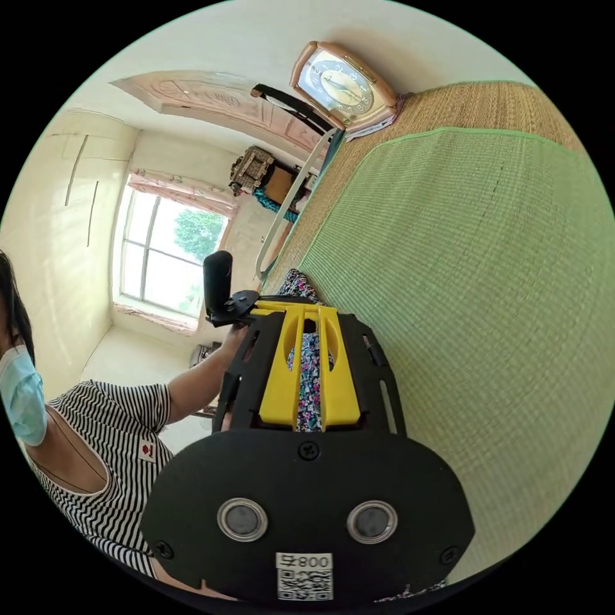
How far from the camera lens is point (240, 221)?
1.97 metres

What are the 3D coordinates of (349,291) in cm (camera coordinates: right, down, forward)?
(6.5, -3.9, 29.3)

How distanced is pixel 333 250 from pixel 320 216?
190 mm

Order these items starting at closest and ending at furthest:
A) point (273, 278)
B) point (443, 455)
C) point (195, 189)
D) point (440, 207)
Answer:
point (443, 455)
point (440, 207)
point (273, 278)
point (195, 189)

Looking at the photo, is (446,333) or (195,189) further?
(195,189)

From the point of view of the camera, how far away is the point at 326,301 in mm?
343

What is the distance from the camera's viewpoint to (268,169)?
1.29 m

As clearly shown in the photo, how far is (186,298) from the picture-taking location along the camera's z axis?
2392mm

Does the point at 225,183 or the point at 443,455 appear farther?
the point at 225,183

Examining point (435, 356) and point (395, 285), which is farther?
point (395, 285)

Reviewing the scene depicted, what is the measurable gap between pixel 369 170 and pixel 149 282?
10.013ft

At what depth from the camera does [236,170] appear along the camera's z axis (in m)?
1.26

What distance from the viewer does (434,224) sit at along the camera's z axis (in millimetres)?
190

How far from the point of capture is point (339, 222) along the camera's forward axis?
38.8 centimetres

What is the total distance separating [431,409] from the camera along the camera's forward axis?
141 millimetres

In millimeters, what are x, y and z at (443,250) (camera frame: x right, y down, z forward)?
(161, -78, 175)

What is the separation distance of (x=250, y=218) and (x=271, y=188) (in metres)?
0.68

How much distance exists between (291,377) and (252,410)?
22 mm

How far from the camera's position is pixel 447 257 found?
17.0 cm

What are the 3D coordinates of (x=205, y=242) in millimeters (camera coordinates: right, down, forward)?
(-1362, -954, 2039)

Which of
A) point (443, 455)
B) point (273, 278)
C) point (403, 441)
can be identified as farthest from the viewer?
point (273, 278)

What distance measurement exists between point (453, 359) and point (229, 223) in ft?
7.84

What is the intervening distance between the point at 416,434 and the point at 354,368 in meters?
0.14
